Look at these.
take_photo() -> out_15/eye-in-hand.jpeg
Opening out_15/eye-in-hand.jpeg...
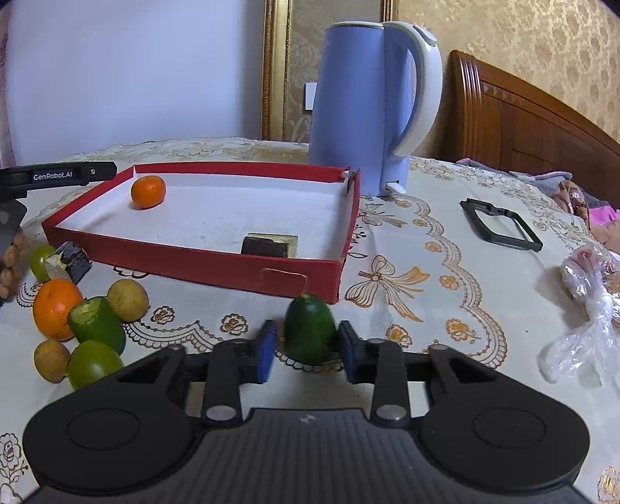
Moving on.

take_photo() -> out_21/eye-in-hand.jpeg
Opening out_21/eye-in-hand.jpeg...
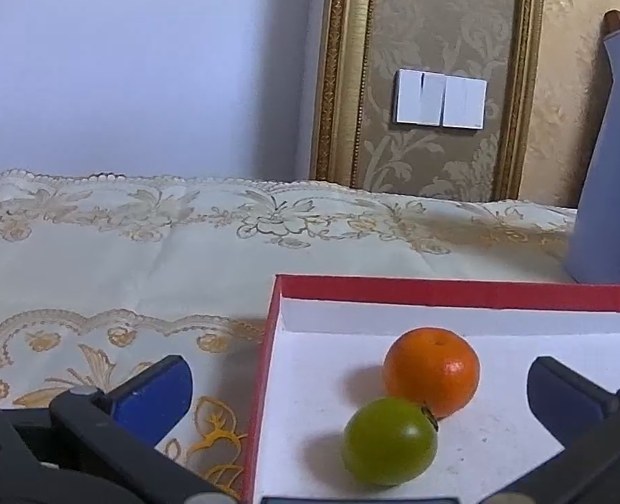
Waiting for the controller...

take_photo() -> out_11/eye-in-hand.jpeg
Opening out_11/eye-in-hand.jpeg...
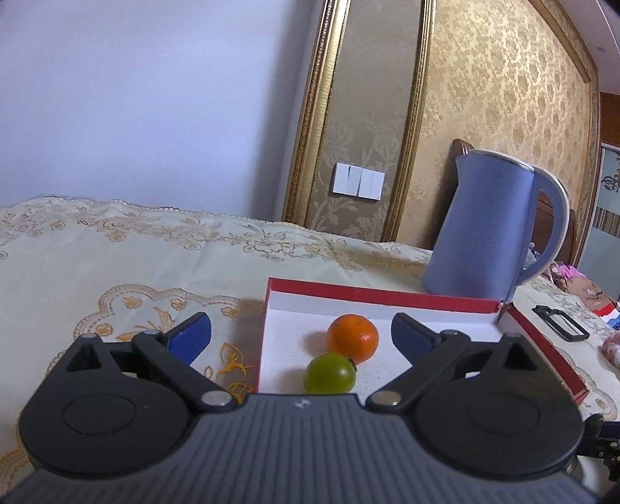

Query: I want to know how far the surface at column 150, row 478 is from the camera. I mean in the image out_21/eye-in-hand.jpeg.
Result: 70 millimeters
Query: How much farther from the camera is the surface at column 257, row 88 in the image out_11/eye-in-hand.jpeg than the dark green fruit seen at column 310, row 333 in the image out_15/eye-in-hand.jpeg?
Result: 634 millimeters
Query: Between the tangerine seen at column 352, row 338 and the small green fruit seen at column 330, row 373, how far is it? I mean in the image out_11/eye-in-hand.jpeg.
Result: 48 millimeters
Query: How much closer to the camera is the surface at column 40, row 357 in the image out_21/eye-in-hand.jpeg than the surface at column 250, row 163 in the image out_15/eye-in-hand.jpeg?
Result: 101 millimeters
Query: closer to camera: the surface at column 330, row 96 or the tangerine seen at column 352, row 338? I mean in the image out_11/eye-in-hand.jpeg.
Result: The tangerine seen at column 352, row 338
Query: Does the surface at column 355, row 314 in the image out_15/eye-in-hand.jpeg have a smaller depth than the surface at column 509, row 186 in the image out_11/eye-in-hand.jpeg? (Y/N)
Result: Y
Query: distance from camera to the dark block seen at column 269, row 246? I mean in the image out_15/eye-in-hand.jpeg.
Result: 195 millimeters
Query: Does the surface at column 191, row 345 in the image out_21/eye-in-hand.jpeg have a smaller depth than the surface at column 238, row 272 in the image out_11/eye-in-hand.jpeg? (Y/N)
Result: Y
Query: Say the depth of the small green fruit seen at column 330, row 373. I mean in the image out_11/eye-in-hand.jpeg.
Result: 179 millimeters
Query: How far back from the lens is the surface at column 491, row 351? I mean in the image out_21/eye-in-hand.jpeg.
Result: 277 millimeters
